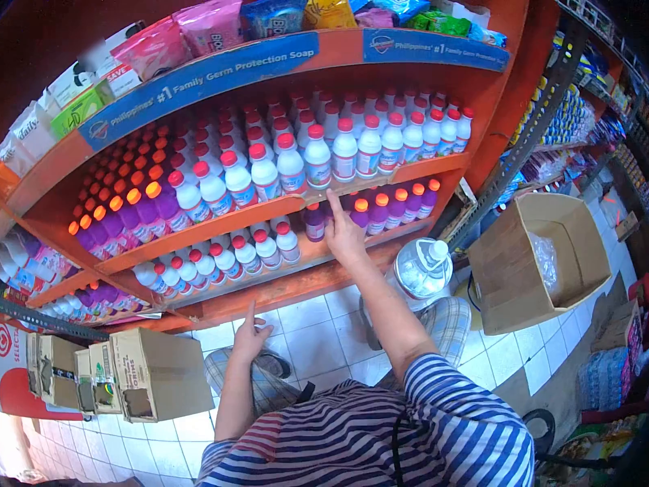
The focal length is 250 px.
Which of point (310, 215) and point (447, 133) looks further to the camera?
point (310, 215)

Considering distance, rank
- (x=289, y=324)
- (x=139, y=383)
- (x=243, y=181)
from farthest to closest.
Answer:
(x=289, y=324), (x=139, y=383), (x=243, y=181)

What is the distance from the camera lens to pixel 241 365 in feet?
1.442

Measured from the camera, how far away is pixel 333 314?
3.212 feet

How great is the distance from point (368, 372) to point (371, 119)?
2.796 ft

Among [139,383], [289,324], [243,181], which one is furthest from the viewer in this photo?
[289,324]

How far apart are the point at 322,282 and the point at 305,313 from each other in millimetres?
152

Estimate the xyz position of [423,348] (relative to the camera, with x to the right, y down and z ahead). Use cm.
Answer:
(15.3, 15.9, 33.5)

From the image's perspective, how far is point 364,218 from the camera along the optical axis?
651 millimetres

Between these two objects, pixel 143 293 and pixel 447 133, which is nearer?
pixel 447 133

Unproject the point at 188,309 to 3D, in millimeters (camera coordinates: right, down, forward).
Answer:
(-542, 268, 864)

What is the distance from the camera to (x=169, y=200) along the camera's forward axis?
364mm

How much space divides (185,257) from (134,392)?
47.6 cm

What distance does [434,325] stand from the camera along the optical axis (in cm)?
51.4

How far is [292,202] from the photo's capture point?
444 mm

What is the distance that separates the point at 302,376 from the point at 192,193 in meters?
0.787

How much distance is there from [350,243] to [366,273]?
6.5cm

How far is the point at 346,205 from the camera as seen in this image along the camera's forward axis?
2.097ft

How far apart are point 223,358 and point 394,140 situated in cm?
56.9

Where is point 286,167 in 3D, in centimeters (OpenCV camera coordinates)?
(-6.0, -12.3, 38.2)

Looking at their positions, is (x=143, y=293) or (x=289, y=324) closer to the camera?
(x=143, y=293)

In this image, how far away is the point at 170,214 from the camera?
1.204 feet

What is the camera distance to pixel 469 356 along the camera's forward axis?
88.6cm
